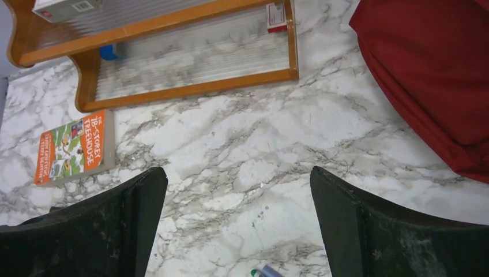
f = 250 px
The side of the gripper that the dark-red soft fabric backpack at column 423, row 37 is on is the right.
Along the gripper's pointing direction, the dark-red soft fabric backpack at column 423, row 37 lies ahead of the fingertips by 7.9 in.
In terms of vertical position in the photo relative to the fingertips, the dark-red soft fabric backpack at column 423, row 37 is further up.
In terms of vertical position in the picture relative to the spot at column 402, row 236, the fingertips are further up.
